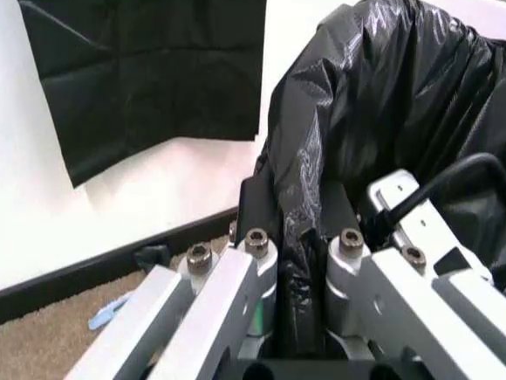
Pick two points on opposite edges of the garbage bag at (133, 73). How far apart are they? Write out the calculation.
Real size ≈ 29.3 cm
Edge pixels: (38, 73), (260, 73)
Apparent size = 260 − 38 = 222 px
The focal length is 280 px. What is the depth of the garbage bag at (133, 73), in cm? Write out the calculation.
Distance = focal length × real size ÷ apparent size = 280 × 29.3 ÷ 222 = 37.0 cm
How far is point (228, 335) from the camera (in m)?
0.070
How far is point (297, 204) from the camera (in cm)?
10.2
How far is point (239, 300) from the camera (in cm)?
7.6
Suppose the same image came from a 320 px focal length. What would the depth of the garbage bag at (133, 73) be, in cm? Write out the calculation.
Distance = focal length × real size ÷ apparent size = 320 × 29.3 ÷ 222 = 42.2 cm
